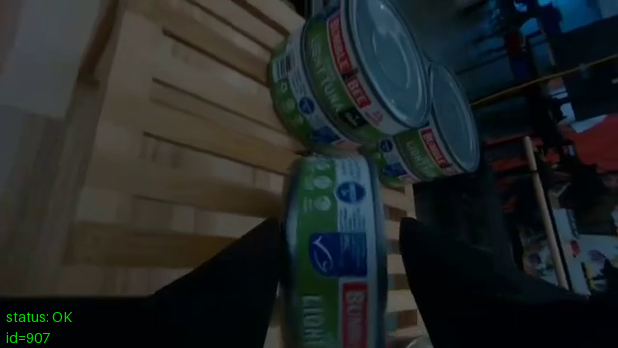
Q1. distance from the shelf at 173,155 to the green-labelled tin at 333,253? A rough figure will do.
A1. 9 centimeters

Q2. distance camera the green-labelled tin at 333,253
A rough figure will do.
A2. 9 centimeters

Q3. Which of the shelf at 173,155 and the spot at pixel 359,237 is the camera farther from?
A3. the shelf at 173,155

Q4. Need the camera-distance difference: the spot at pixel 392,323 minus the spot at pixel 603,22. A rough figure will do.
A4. -203 centimeters

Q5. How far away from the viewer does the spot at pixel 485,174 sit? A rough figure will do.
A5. 220 centimeters

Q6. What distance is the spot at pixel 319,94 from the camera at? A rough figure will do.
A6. 16 centimeters

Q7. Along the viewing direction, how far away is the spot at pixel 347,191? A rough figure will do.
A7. 10 centimeters

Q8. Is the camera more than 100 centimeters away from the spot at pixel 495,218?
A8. yes

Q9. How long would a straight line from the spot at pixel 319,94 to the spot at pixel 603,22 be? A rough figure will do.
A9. 317 centimeters

